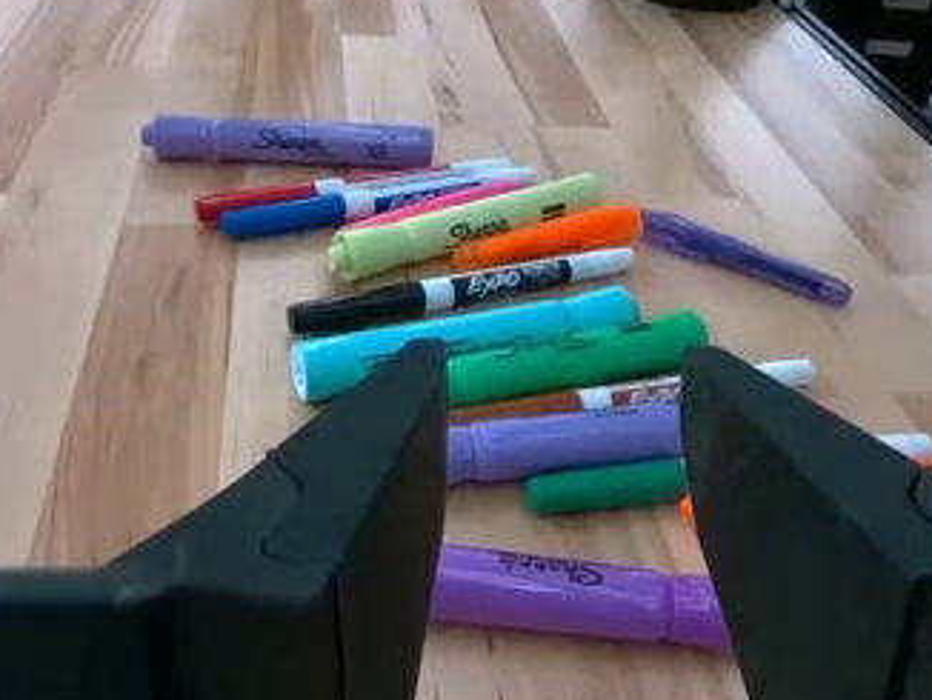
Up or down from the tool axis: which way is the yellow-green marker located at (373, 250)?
down
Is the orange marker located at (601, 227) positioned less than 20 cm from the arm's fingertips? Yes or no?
no
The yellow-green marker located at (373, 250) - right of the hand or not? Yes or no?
no
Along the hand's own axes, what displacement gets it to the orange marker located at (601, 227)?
3.2 cm right; 7.3 cm down; 26.4 cm forward
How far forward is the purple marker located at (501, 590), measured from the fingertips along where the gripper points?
8.9 cm
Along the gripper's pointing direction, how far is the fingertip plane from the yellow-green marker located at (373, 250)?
22.4 cm
